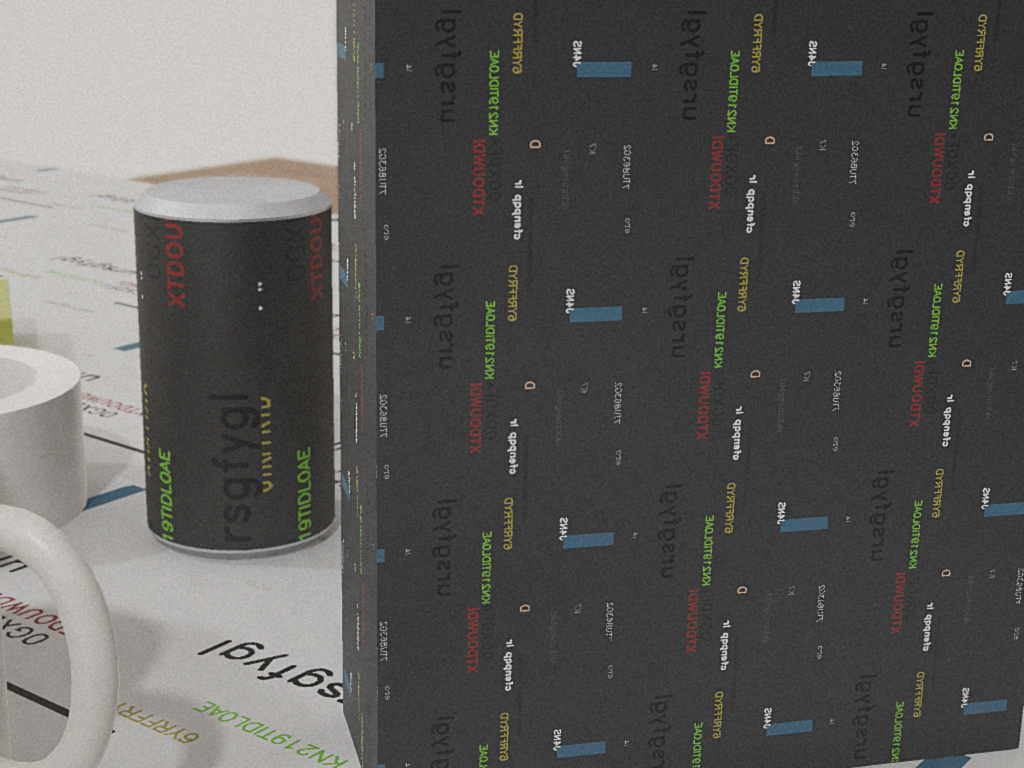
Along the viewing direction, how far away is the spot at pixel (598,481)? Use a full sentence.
The scene depth at the spot at pixel (598,481) is 39.6 cm.

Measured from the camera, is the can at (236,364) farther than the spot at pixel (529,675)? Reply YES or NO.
YES.

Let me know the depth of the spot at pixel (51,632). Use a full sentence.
Seen from the camera, the spot at pixel (51,632) lies at a depth of 50.8 cm.

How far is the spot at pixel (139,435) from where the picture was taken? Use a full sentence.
Seen from the camera, the spot at pixel (139,435) lies at a depth of 69.6 cm.

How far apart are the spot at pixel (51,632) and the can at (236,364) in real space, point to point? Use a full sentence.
A straight line from the spot at pixel (51,632) to the can at (236,364) would be 10.3 cm long.

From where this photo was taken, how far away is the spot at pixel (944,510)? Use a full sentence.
From the viewpoint of this photo, the spot at pixel (944,510) is 42.1 cm away.

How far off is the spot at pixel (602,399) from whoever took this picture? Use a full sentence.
Measured from the camera, the spot at pixel (602,399) is 39.0 cm away.

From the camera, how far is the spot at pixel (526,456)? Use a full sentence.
From the lens, the spot at pixel (526,456) is about 39.0 cm away.

